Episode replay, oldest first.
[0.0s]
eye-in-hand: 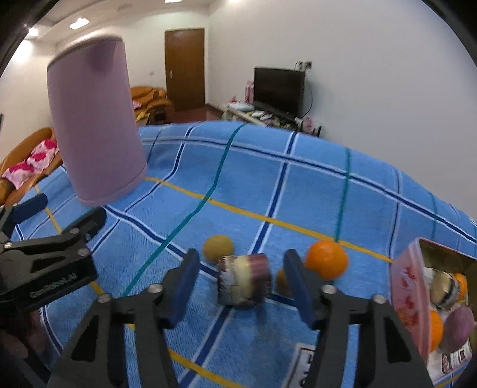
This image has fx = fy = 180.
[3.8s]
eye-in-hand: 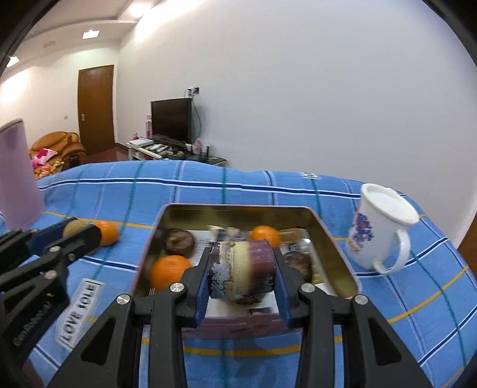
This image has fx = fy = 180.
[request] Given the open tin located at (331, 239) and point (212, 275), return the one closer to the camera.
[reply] Point (212, 275)
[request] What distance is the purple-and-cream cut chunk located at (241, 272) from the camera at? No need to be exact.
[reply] 9 centimetres
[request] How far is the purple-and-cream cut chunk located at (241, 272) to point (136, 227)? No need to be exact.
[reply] 22 centimetres
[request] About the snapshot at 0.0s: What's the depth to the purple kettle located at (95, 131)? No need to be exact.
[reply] 16 centimetres
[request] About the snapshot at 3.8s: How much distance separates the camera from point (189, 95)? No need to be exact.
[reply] 154 centimetres
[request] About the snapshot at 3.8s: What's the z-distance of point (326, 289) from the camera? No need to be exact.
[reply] 18 centimetres
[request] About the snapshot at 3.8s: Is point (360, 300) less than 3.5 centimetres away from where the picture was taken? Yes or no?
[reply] No
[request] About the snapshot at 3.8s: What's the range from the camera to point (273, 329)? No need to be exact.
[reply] 13 centimetres
